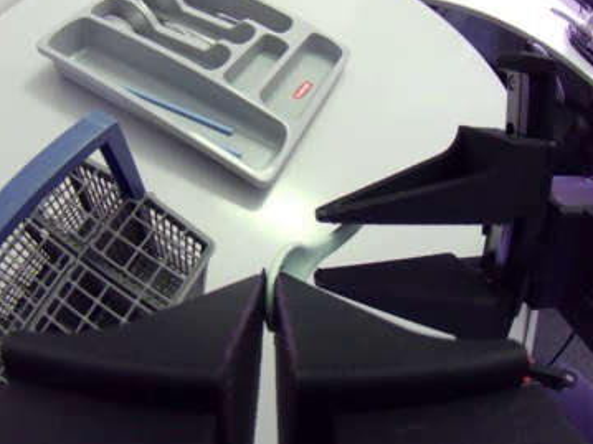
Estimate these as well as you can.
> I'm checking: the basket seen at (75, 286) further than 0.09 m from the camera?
yes
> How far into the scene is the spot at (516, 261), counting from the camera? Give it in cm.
Estimated at 14.2 cm.
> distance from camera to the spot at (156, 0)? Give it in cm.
The depth is 48.0 cm.
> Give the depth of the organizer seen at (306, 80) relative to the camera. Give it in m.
It's about 0.504 m away.
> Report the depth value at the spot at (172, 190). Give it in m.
About 0.386 m from the camera.
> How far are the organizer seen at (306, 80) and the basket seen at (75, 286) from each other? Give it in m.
About 0.415 m apart.
